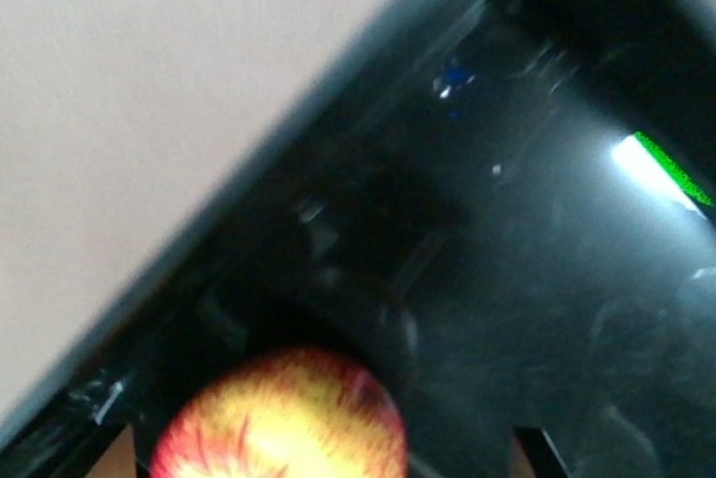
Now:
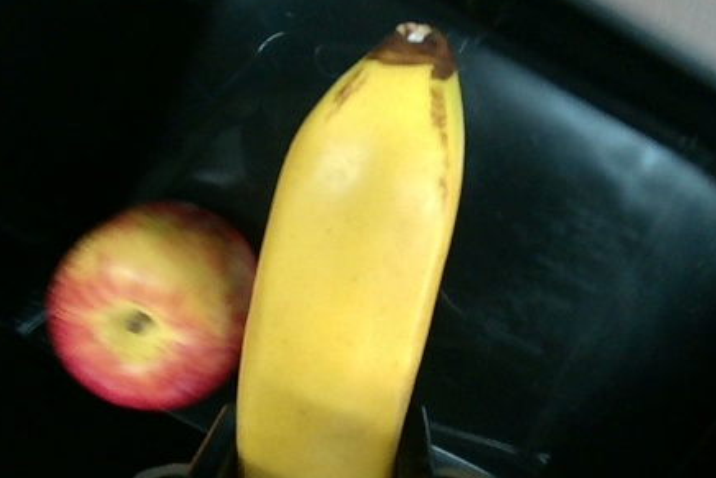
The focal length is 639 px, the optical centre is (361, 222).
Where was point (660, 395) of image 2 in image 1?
out of view
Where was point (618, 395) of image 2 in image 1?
out of view
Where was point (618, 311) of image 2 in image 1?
out of view
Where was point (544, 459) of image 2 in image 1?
out of view
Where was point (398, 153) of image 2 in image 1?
out of view
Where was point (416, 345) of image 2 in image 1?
out of view
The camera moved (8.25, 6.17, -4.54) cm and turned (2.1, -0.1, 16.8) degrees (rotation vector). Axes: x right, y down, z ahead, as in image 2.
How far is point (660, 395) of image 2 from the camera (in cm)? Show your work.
Same point in image 1: out of view, so can't triangulate
Estimated depth ≈ 27.8 cm
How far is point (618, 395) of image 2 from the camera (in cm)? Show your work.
Same point in image 1: out of view, so can't triangulate
Estimated depth ≈ 27.9 cm
